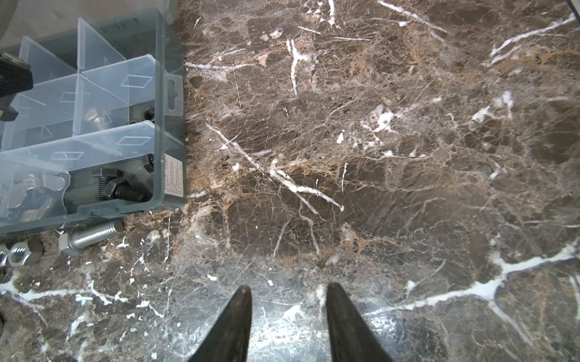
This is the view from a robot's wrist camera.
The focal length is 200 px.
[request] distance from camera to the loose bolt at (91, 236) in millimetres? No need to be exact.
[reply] 204 mm
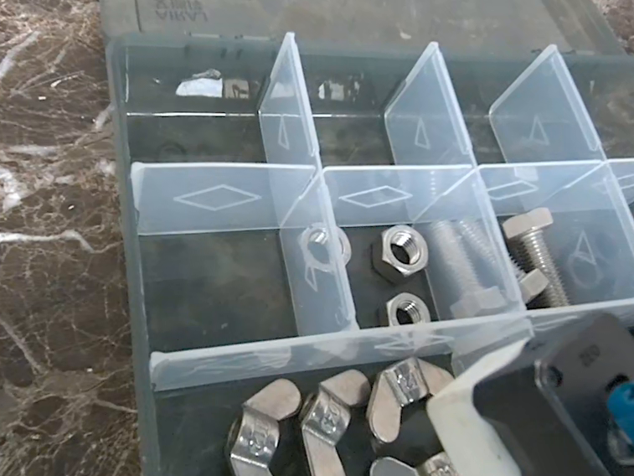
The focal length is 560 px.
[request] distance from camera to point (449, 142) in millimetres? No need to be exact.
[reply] 268 mm
